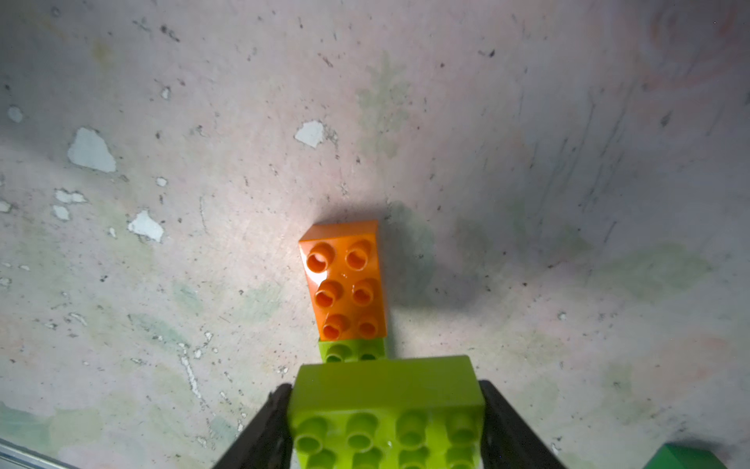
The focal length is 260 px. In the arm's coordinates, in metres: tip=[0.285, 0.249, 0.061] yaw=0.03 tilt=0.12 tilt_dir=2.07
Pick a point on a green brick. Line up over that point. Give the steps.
Green brick: at (373, 414)
Spot straight below the gripper: (379, 391)
Error right in the picture ≈ -0.001 m
Error up in the picture ≈ 0.012 m, after correcting for the viewing angle (in raw pixels, the point is below the landing spot)
Picture right, in the arm's axes = (cos(yaw), sin(yaw)) = (cos(0.03), sin(0.03)) = (1.000, 0.030)
Picture up, in the arm's axes = (-sin(yaw), cos(yaw)) = (-0.030, 1.000)
Move = error right × picture right + error up × picture up = -0.001 × (1.000, 0.030) + 0.012 × (-0.030, 1.000) = (-0.001, 0.012) m
New position = tip + move = (0.285, 0.249) + (-0.001, 0.012) = (0.284, 0.261) m
Length of the move = √((-0.001)² + 0.012²) = 0.012 m
Lined up to begin with (within 0.02 m)? 0.012 < 0.02, so yes
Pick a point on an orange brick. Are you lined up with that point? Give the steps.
Orange brick: at (337, 248)
Spot straight below the gripper: (379, 391)
Error right in the picture ≈ -0.019 m
Error up in the picture ≈ 0.042 m
Picture right, in the arm's axes = (cos(yaw), sin(yaw)) = (cos(0.03), sin(0.03)) = (1.000, 0.030)
Picture up, in the arm's axes = (-sin(yaw), cos(yaw)) = (-0.030, 1.000)
Move = error right × picture right + error up × picture up = -0.019 × (1.000, 0.030) + 0.042 × (-0.030, 1.000) = (-0.020, 0.041) m
New position = tip + move = (0.285, 0.249) + (-0.020, 0.041) = (0.265, 0.290) m
Length of the move = √((-0.020)² + 0.041²) = 0.046 m
Lined up (within 0.02 m)? 0.046 ≥ 0.02, so no
